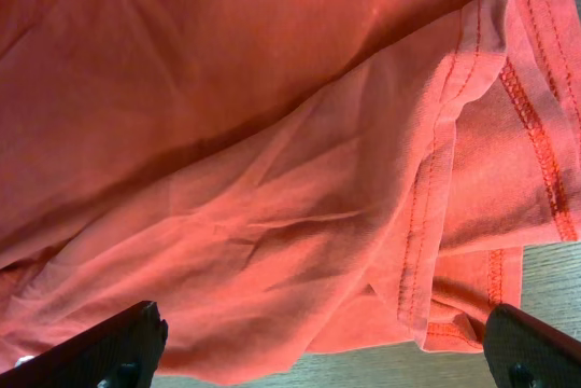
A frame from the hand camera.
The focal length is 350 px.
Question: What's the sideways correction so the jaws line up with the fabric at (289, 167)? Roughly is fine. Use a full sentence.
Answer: The lateral move that lines the hand up with the fabric at (289, 167) is 2 cm to the left.

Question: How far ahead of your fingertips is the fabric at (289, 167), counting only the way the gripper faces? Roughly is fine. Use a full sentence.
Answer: The remaining forward travel before the fingers are even with the fabric at (289, 167) is 10 cm.

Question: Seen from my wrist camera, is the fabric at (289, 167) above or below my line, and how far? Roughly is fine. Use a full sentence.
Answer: Looking through the wrist camera, the vertical separation between the gripper's forward line and the fabric at (289, 167) is 1 cm up.

